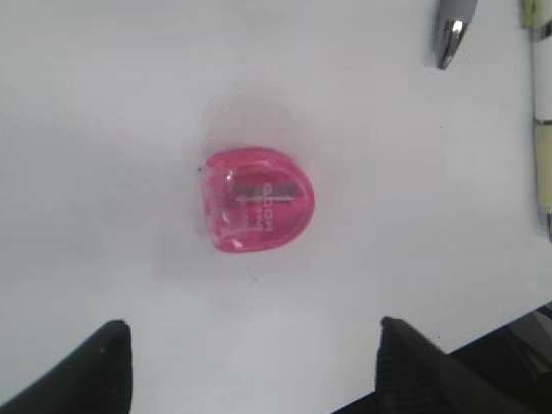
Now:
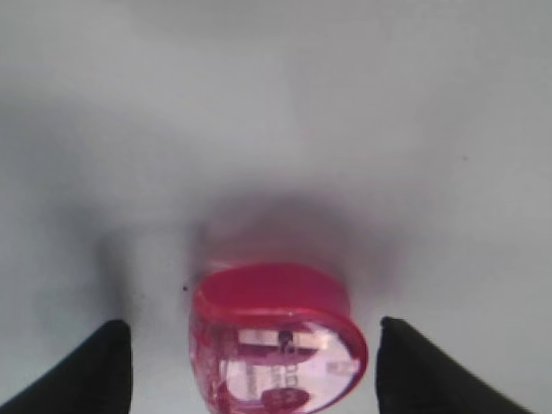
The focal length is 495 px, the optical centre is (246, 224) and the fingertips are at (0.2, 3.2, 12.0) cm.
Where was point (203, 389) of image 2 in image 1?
[211, 231]
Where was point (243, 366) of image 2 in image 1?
[239, 207]
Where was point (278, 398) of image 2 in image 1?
[261, 224]
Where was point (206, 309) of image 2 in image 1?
[214, 169]
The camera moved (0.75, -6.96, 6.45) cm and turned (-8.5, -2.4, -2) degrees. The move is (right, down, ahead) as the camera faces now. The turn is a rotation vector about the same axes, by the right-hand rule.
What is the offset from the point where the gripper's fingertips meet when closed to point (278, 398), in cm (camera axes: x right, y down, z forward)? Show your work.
In image 1: (261, 224)
Lens distortion: small
Corrected for the turn = (261, 224) rotated by (8.5, 2.4, 2) degrees = (283, 151)
Shift in y = 151 - 398 = -247 px
Pixels from centre = 151 - 224 = -73 px
Depth = (focal length * move down - pixels from centre * move ahead) / shift = (495 * (-6.96) - (-73) * 6.45) / (-247) = (-3445.2 - (-470.85)) / (-247) = -2974.35 / (-247) = 12.0 cm
Right of the camera = (x - centre x) * depth / focal length = (278 - 246) * 12.0 / 495 = 0.8 cm
Down from the camera = (y - centre y) * depth / focal length = (398 - 224) * 12.0 / 495 = 4.2 cm
From the fingertips = (right, down, depth) - fingertips = (0.8, 4.2, 12.0) - (0.2, 3.2, 12.0) = (0.6, 1.0, 0.0) cm
If I closed now, would that point be between the fingertips? yes
